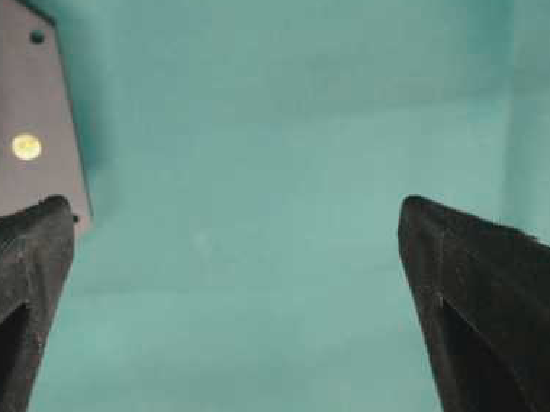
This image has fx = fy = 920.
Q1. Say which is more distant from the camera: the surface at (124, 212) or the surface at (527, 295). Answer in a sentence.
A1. The surface at (124, 212) is more distant.

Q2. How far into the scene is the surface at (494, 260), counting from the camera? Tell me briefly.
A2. About 12.8 cm.

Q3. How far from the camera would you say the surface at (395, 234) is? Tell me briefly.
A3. Depth: 41.5 cm.

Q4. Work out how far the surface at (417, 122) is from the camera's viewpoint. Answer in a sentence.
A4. I'd say 38.9 cm.

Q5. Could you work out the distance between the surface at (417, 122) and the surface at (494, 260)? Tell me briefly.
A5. Looks like 26.6 cm.

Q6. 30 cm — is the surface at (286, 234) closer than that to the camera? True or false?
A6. false

